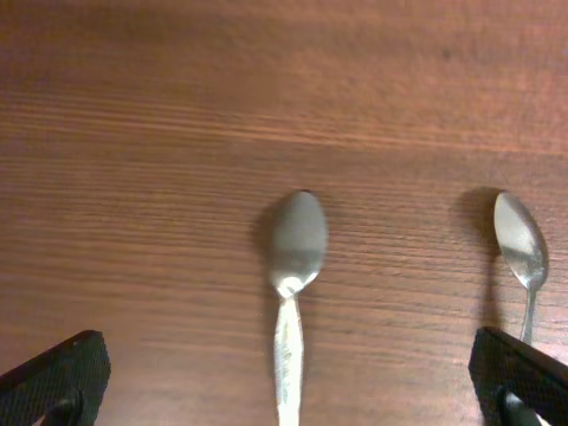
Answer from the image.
> The spoon seen at <299, 234>: still ahead of the fingertips after they advance 5.8cm in the direction they face? Return a boolean.
true
